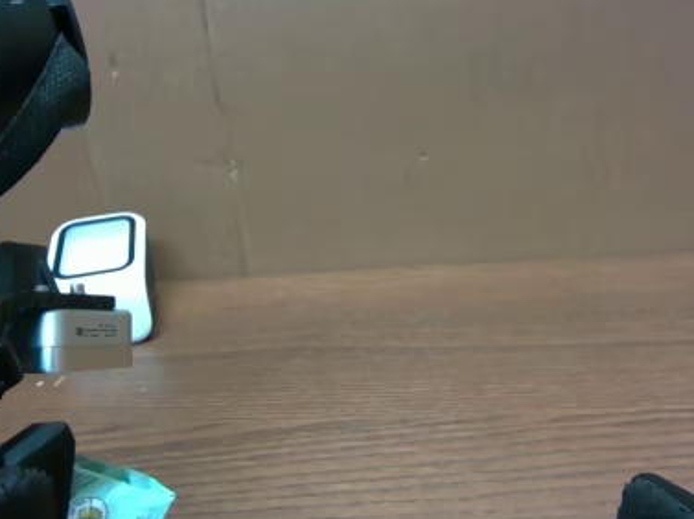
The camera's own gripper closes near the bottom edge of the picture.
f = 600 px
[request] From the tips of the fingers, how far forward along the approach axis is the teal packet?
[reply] 85 mm.
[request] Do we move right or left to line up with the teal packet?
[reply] Left.
